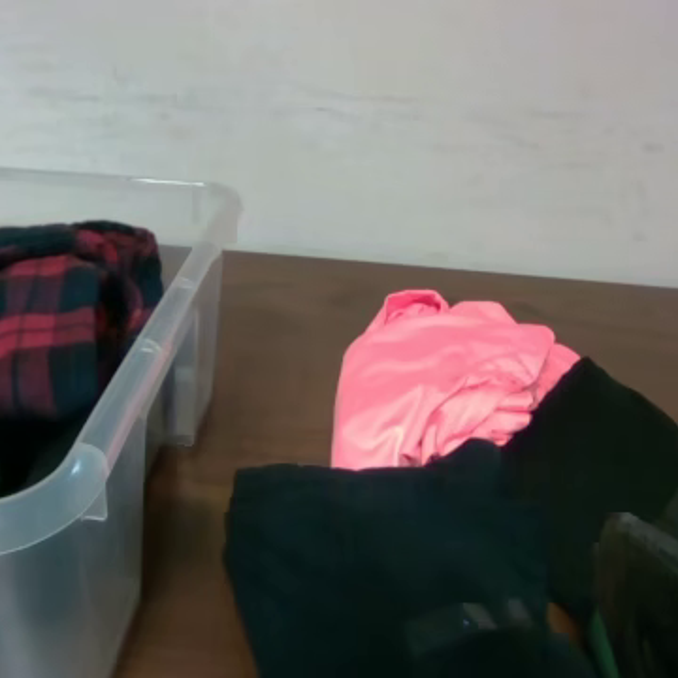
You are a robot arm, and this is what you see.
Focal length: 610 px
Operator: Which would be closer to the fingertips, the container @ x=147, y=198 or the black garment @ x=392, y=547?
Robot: The black garment
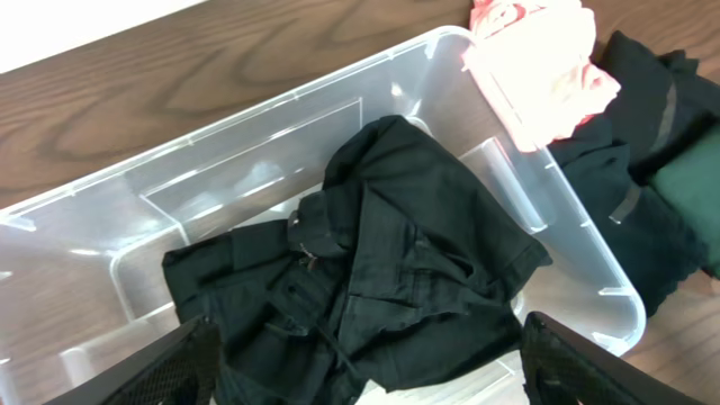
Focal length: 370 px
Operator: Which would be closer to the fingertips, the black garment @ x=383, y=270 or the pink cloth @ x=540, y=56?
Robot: The black garment
